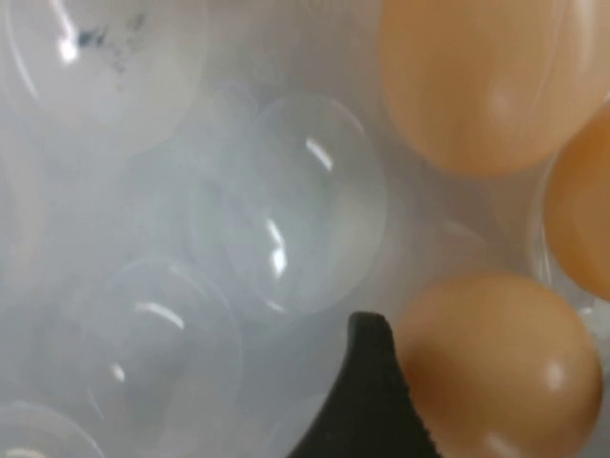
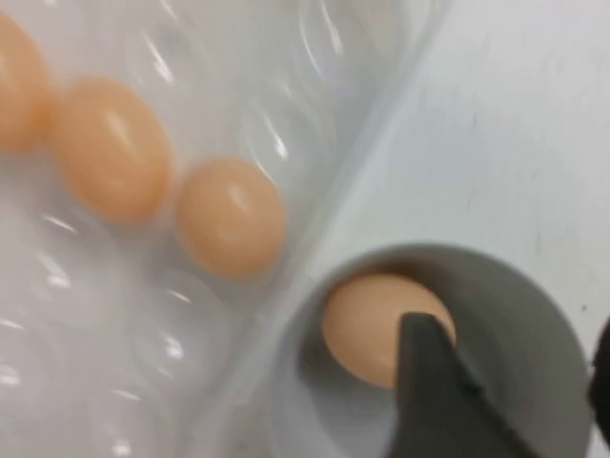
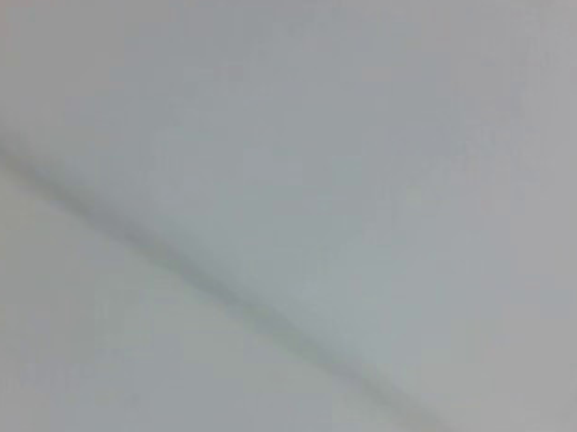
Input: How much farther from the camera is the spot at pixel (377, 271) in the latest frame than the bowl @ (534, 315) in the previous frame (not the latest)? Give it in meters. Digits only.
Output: 0.461
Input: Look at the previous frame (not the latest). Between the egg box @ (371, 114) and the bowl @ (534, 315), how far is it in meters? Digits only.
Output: 0.110
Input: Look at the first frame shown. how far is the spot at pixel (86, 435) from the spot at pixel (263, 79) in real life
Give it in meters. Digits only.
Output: 0.102
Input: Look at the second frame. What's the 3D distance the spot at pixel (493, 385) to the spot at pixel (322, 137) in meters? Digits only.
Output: 0.134
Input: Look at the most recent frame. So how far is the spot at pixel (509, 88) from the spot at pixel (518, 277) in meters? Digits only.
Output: 0.120
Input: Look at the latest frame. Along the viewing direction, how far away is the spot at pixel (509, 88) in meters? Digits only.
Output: 0.638
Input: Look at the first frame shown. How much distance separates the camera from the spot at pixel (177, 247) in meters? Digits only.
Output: 0.142
